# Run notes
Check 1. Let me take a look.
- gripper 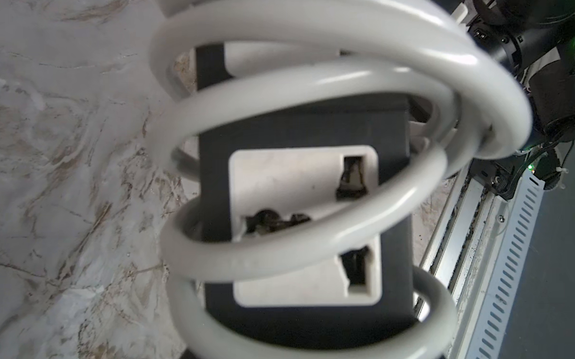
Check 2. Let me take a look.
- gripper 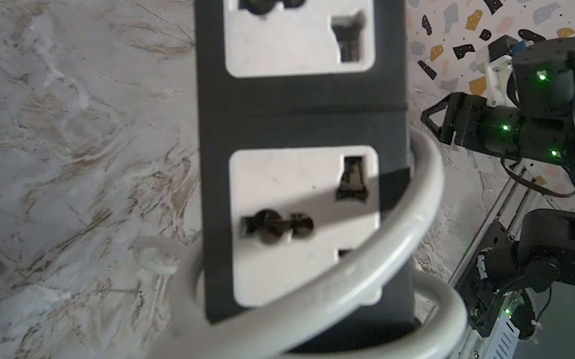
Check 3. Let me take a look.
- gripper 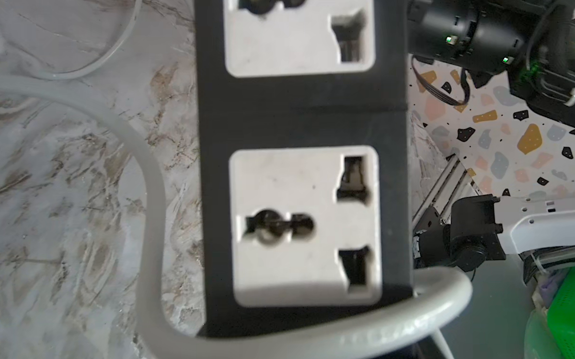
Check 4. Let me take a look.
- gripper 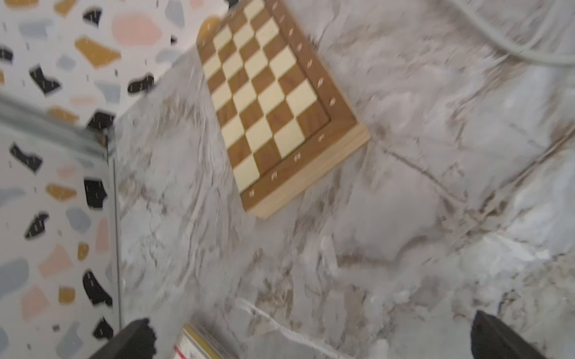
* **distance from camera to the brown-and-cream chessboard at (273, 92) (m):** 0.293
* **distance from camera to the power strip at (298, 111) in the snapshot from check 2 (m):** 0.067
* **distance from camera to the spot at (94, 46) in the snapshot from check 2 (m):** 0.425
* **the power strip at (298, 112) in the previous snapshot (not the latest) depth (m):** 0.067
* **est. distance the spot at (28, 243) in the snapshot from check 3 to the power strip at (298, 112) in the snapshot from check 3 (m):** 0.328
